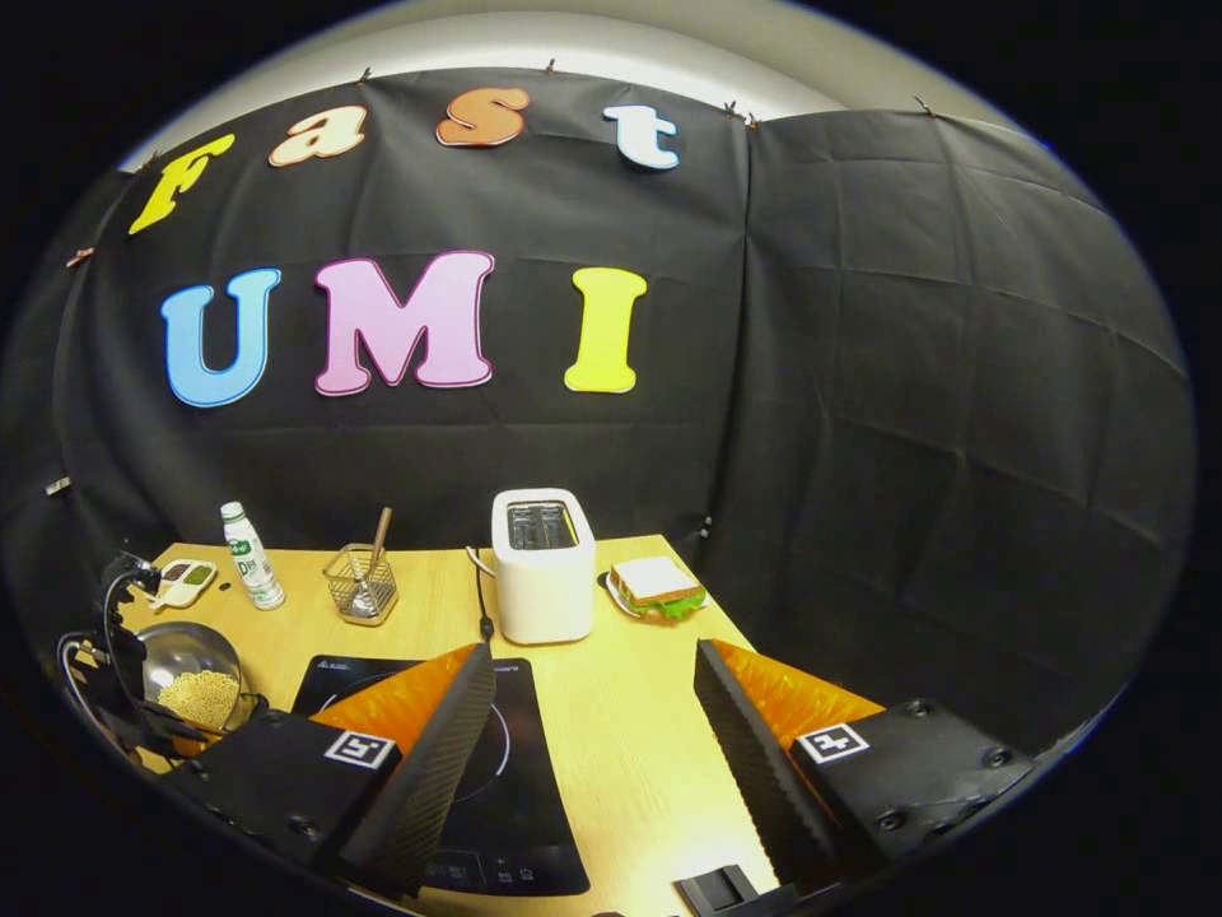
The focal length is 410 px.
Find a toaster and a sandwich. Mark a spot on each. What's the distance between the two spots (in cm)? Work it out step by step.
Toaster: at (541, 526), depth ≈ 54.0 cm
Sandwich: at (654, 587), depth ≈ 55.5 cm
Difference across the image ≈ 18.9 cm
Depth difference = 55.5 - 54.0 = 1.5 cm
Total distance = √(difference across the image² + depth difference²) = √(18.9² + 1.5²) = 19.0 cm
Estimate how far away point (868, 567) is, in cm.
69.9
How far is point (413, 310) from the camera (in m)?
0.718
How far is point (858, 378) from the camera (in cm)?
70.7
